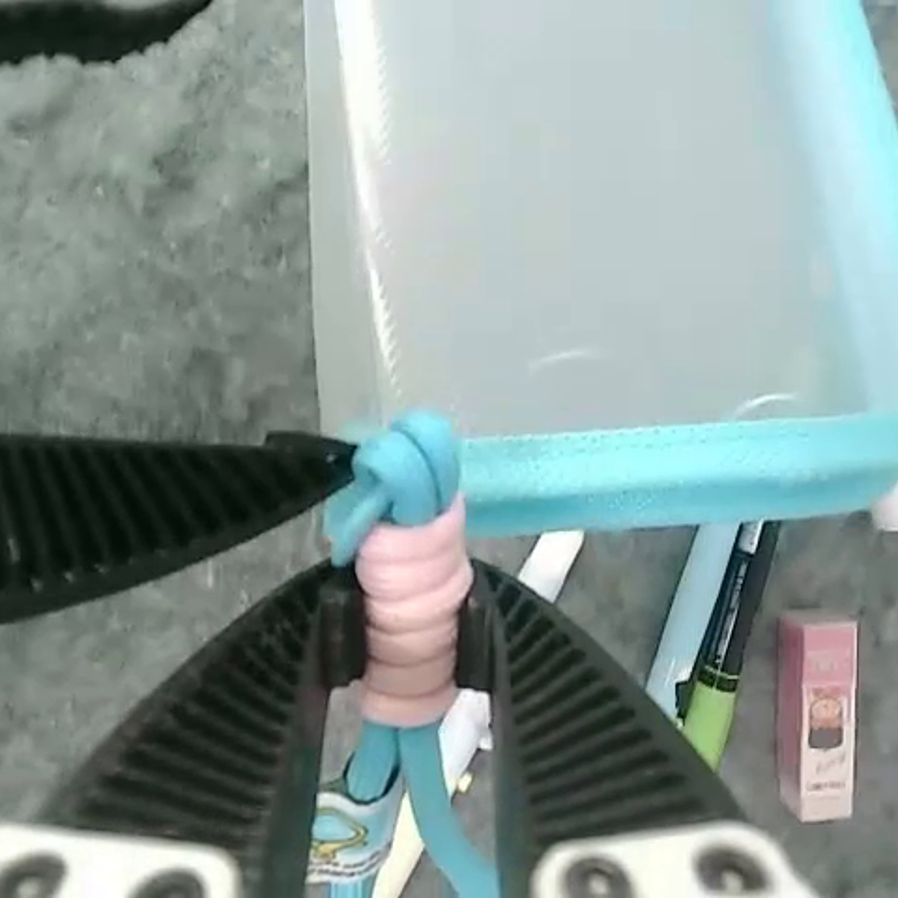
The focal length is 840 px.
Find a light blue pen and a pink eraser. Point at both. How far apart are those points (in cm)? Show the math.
Light blue pen: at (702, 575), depth ≈ 24.0 cm
Pink eraser: at (818, 640), depth ≈ 23.8 cm
Gap in the image plane ≈ 3.7 cm
Depth gap = 24.0 − 23.8 = 0.2 cm
Straight-line distance = √(gap in the image plane² + depth gap²) = √(3.7² + 0.2²) = 3.7 cm
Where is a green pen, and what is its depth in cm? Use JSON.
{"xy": [723, 650], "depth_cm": 24.1}
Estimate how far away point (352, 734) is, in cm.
23.9
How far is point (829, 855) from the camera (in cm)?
26.0
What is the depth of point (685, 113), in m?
0.23
